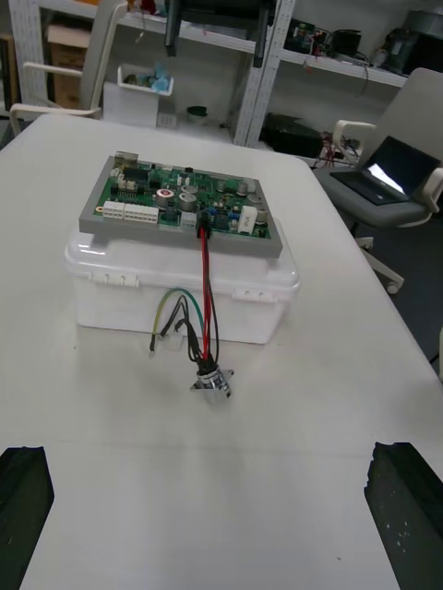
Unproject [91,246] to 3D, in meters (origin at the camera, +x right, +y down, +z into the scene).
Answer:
(-0.125, -0.047, 0.357)

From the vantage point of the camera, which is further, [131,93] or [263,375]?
[131,93]

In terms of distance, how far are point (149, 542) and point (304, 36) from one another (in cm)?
270.5

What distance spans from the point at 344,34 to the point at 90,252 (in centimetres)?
296.9

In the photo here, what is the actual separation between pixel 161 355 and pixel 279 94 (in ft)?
9.355

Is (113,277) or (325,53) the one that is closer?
(113,277)

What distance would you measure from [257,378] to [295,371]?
51mm

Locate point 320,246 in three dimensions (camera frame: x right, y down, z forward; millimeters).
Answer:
(192, -88, 679)

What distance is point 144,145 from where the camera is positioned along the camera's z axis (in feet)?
2.932

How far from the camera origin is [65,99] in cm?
231.3

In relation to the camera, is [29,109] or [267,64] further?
[267,64]

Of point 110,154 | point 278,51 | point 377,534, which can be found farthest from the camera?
point 278,51

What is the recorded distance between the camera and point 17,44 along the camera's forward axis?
2099mm

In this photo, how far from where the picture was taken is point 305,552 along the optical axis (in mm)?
285

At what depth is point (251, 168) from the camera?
91.8cm

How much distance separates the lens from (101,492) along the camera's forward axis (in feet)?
0.952

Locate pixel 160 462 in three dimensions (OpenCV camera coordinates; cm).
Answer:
(-5.1, 14.9, 31.7)

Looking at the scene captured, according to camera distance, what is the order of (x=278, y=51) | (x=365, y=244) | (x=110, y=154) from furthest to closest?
(x=278, y=51), (x=365, y=244), (x=110, y=154)

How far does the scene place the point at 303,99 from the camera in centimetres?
275.1

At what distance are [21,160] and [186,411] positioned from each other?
2.038ft

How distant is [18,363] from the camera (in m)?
0.364

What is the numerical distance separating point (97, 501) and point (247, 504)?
0.123 metres

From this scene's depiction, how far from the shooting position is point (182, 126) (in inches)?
102.91
